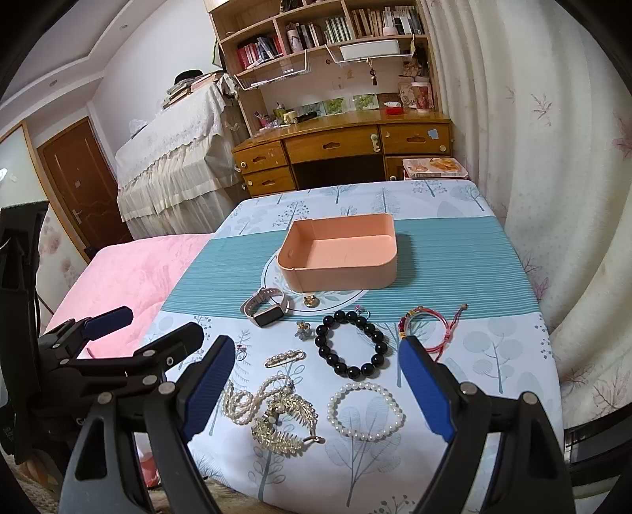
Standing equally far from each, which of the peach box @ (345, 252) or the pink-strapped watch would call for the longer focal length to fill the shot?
the pink-strapped watch
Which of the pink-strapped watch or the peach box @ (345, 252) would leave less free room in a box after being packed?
the peach box
